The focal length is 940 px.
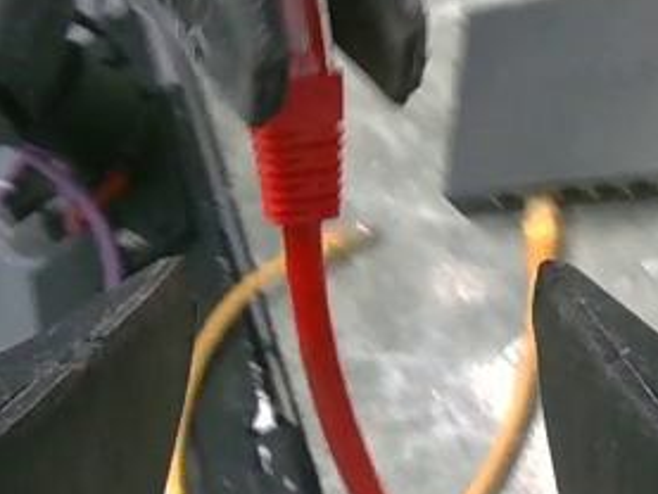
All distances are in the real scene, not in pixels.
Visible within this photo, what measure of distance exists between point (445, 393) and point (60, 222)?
0.906ft

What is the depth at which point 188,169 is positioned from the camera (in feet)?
1.757

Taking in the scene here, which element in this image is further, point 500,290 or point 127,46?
point 127,46

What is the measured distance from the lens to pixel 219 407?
0.463 m

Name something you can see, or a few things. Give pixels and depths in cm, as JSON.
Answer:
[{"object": "red plug", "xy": [300, 110], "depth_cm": 12.6}]

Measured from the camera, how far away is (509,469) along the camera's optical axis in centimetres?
37.5

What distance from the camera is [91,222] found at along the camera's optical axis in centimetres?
54.3

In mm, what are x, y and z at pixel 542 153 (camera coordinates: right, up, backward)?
(91, 40, -392)

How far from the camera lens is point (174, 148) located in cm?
54.6

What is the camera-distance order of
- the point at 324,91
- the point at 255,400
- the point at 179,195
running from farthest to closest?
the point at 179,195, the point at 255,400, the point at 324,91

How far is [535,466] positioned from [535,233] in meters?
0.093

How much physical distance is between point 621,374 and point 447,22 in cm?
40.6

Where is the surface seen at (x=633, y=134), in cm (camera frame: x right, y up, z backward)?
(12.4, 4.6, -37.1)

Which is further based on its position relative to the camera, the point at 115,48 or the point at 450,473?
the point at 115,48

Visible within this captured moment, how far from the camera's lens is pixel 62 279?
554mm

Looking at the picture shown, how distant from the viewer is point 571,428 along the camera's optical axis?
0.382 feet

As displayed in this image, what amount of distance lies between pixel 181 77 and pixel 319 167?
0.459 meters

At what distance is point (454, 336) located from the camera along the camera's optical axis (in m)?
0.410
